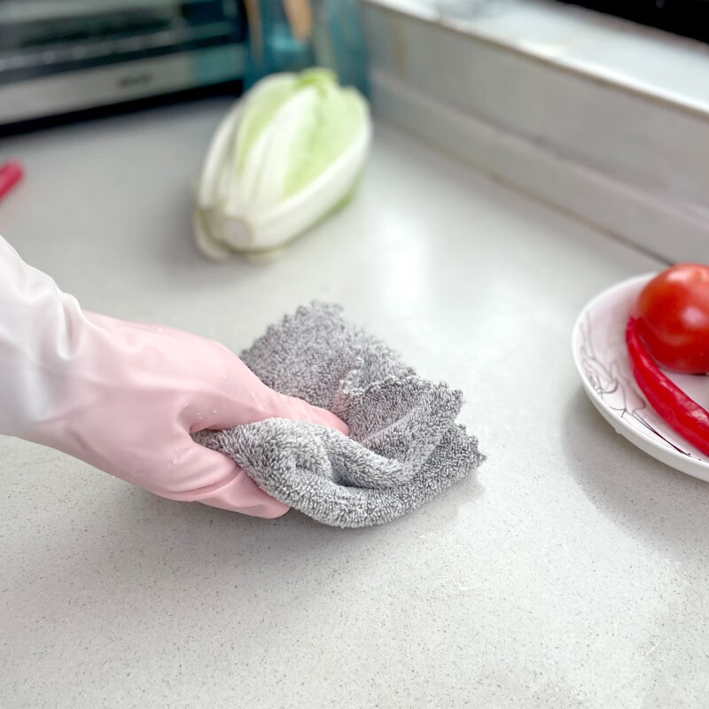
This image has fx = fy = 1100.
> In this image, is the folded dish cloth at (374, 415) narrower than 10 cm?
no
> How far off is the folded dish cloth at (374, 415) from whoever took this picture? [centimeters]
71.4
